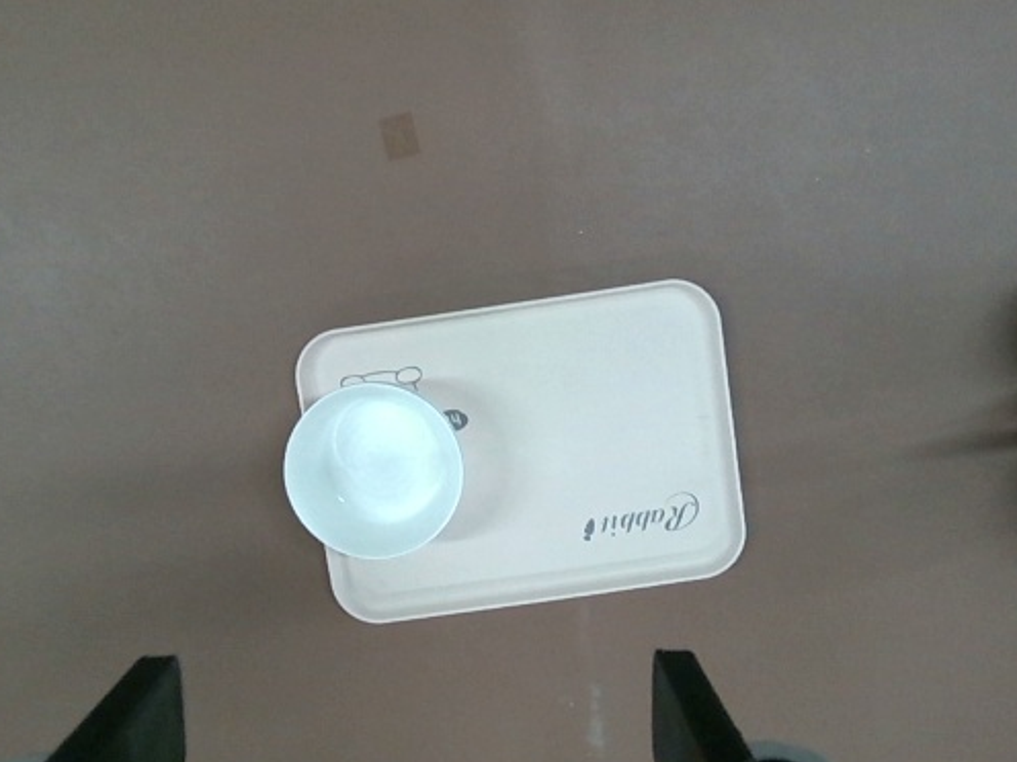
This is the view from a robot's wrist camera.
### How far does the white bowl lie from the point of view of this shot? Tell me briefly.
Roughly 56.6 cm.

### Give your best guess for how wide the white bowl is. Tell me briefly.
Roughly 11.9 cm.

